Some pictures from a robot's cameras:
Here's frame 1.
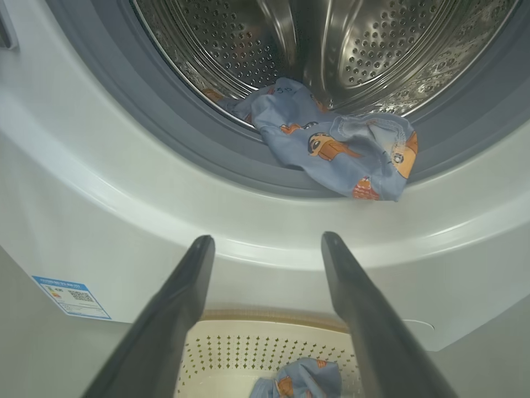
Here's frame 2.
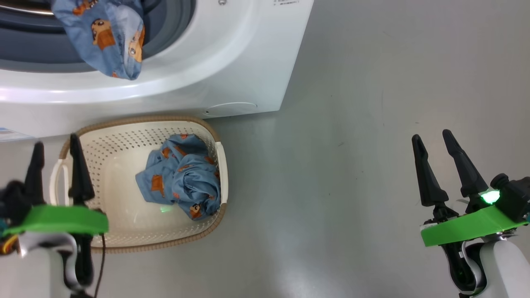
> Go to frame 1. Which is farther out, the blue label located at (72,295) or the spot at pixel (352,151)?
I think the blue label located at (72,295).
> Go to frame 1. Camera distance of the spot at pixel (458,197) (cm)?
It's roughly 22.0 centimetres from the lens.
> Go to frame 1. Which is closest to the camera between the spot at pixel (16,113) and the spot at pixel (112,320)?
The closer one is the spot at pixel (16,113).
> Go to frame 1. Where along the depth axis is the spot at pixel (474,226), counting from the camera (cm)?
The spot at pixel (474,226) sits about 23.0 centimetres away.
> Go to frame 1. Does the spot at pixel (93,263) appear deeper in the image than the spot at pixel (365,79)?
Nope.
